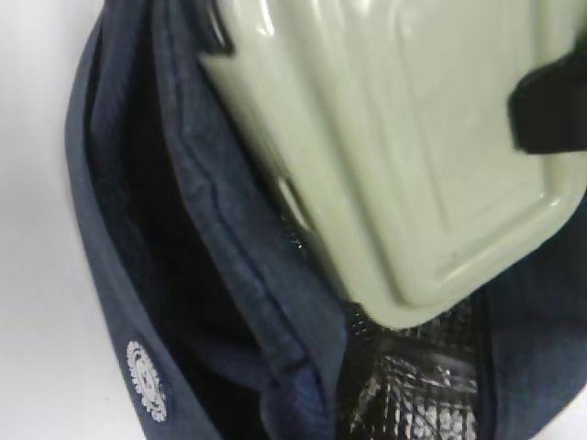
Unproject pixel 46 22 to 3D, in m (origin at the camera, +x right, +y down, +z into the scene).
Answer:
(-0.153, -0.113, 0.282)

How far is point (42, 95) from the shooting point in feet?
0.884

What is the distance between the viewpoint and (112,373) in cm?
24.3

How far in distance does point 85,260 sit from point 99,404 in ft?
0.250

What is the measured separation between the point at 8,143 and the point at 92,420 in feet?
0.518

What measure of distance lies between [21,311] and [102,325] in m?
0.040

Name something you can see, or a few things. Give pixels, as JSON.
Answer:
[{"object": "box lid", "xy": [404, 156]}]

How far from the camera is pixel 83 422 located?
0.233 m

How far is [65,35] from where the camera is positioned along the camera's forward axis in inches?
11.19

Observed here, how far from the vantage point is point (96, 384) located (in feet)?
0.785

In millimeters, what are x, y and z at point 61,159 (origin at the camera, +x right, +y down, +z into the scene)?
(-134, -26, 264)

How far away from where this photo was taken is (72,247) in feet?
0.830

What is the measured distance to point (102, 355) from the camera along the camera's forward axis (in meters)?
0.244

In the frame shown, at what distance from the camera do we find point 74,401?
23.4cm
